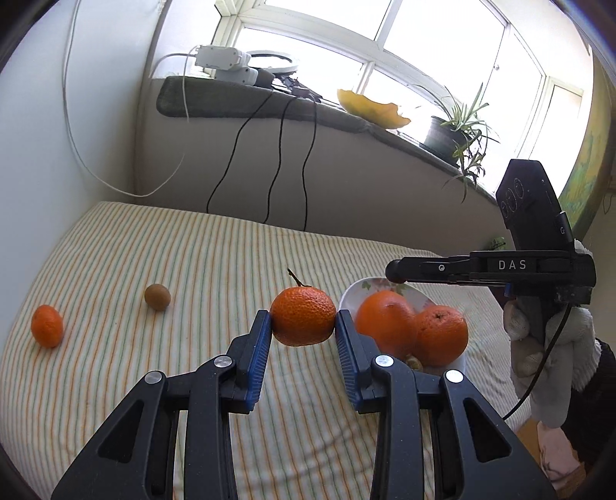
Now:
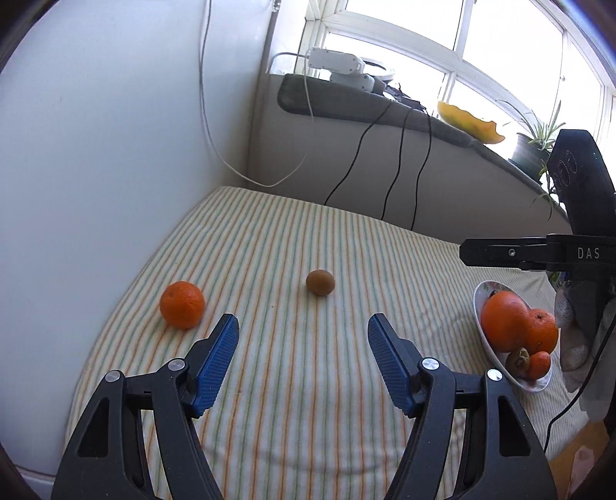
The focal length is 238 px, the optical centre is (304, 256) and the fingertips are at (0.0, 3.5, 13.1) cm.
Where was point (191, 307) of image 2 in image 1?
[48, 328]
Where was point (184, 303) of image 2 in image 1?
[43, 325]
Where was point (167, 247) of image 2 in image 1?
[45, 270]
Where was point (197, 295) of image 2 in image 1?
[53, 317]
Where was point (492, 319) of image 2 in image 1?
[367, 324]
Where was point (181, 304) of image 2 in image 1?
[41, 326]
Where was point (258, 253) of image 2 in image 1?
[112, 270]
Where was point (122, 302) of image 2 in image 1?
[13, 327]
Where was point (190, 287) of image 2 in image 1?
[48, 309]
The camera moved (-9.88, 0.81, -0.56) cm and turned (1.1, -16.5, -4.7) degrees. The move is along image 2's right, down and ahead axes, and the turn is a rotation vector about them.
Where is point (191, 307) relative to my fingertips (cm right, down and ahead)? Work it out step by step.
Same point in image 1: (48, 328)
Lens distortion: too large to triangulate
Depth by eye ≈ 16.6 cm
Right of the camera ≈ -8.7 cm
Down from the camera ≈ 3.9 cm
From the fingertips = (right, down, depth) - fingertips = (-8.7, 3.9, 16.6) - (0.0, 3.5, 13.1) = (-8.7, 0.4, 3.5) cm
Between the fingers? no
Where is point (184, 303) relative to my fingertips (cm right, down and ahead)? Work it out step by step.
Same point in image 1: (43, 325)
Lens distortion: too large to triangulate
Depth by eye ≈ 16.3 cm
Right of the camera ≈ -9.1 cm
Down from the camera ≈ 3.6 cm
From the fingertips = (right, down, depth) - fingertips = (-9.1, 3.6, 16.3) - (0.0, 3.5, 13.1) = (-9.1, 0.1, 3.2) cm
Between the fingers? no
